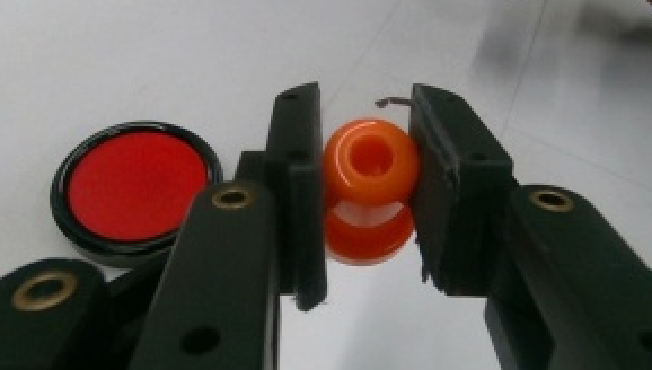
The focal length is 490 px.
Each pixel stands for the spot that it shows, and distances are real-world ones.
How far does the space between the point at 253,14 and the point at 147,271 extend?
25.5 cm

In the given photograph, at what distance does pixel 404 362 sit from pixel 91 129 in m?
0.176

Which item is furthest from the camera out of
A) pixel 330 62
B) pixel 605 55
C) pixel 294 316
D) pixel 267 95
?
pixel 605 55

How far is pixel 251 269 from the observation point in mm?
63

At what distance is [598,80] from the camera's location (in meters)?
0.314

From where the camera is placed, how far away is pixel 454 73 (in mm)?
295

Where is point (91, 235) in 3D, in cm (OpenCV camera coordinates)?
(-9.0, 1.9, 18.7)

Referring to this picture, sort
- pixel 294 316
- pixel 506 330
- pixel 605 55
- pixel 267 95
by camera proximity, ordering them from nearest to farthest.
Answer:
1. pixel 506 330
2. pixel 294 316
3. pixel 267 95
4. pixel 605 55

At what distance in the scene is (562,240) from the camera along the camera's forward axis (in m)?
0.068

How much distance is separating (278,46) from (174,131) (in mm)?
97

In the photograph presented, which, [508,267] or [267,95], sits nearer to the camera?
[508,267]

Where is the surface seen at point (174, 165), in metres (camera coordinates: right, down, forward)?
(-0.066, -0.008, 0.212)

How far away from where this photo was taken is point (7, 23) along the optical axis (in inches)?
10.53

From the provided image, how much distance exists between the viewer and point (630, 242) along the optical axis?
0.785 feet

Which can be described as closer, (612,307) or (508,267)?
(612,307)

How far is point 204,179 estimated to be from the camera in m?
0.210

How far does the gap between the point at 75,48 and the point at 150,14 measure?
49mm

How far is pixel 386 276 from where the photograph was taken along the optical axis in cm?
20.8

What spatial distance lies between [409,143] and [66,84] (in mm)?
212

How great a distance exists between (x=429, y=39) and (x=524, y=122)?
0.270 ft

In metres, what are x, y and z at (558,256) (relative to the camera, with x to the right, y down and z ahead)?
(0.031, 0.009, 0.065)

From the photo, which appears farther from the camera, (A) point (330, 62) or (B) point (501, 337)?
(A) point (330, 62)

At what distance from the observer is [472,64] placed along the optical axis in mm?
303
